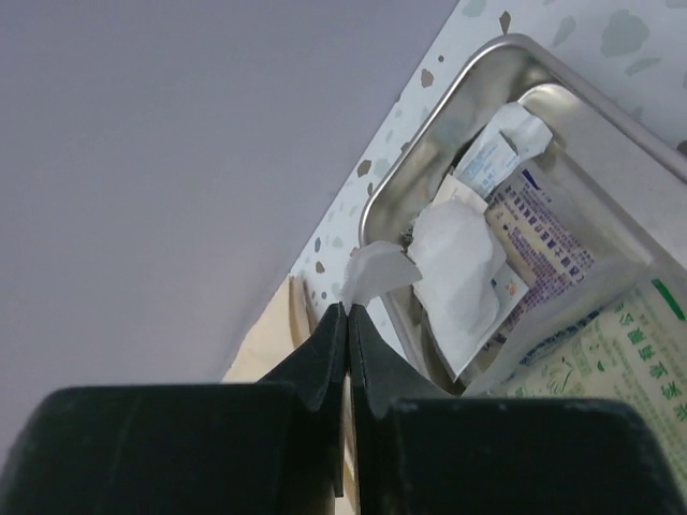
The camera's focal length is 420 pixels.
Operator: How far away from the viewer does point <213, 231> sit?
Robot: 16.3 inches
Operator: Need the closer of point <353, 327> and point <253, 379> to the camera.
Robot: point <353, 327>
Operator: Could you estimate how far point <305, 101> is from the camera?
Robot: 13.5 inches
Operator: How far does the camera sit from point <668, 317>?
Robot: 5.8 inches
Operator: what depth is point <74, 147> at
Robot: 12.4 inches
